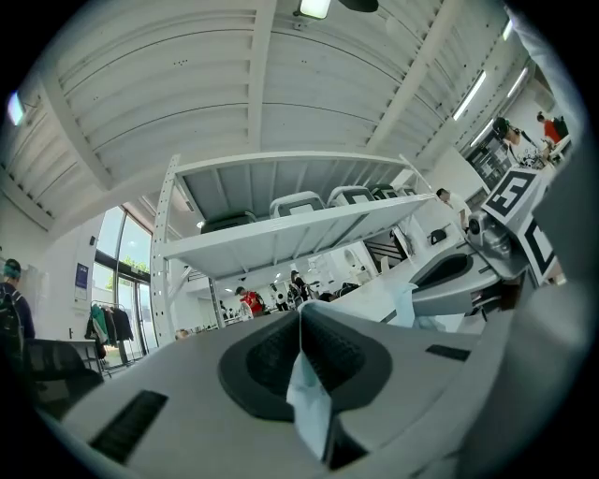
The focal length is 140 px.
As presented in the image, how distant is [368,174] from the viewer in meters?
1.11

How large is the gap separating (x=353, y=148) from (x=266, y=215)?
1.98 metres

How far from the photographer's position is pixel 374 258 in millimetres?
3452

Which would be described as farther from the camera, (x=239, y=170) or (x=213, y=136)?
(x=213, y=136)

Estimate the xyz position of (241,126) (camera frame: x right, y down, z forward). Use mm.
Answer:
(-619, -1208, 1242)

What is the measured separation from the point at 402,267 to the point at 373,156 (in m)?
1.06

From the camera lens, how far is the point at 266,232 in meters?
0.47

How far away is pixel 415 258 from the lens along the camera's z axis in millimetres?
1285

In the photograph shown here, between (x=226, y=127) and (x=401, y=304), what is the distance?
185.1 centimetres

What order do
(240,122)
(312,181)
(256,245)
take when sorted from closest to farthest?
1. (256,245)
2. (312,181)
3. (240,122)

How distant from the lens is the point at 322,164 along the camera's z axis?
33.62 inches

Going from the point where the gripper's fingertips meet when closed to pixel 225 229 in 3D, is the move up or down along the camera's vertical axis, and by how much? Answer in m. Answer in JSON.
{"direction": "up", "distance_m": 0.079}

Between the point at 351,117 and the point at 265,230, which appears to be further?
the point at 351,117

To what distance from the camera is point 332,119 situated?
4.927ft

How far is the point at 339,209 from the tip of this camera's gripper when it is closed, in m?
0.53

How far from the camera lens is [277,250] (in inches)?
29.61

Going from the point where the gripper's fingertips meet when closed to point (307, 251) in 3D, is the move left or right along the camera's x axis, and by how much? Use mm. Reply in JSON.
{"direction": "right", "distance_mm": 65}

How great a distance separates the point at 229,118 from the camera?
110.9cm

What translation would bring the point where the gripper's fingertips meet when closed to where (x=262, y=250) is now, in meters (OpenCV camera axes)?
(-0.187, 0.012, 0.590)

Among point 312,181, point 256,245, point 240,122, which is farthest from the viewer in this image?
point 240,122

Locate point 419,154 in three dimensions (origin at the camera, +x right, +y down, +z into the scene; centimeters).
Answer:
(315.1, -214.1, 265.1)

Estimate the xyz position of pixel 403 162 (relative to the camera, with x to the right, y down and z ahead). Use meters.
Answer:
(1.052, -0.747, 1.107)

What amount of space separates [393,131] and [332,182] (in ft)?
7.21

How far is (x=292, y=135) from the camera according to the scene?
1562 mm

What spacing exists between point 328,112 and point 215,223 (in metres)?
1.86

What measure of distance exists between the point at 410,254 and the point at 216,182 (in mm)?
1933

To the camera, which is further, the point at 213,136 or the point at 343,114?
the point at 343,114
